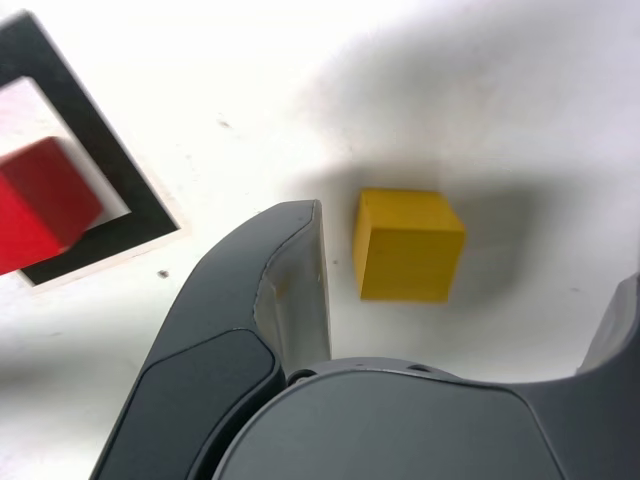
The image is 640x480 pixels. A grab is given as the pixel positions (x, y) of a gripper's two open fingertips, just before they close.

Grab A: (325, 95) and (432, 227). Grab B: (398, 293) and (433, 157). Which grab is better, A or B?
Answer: B

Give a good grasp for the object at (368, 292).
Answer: [[307, 212], [482, 243]]

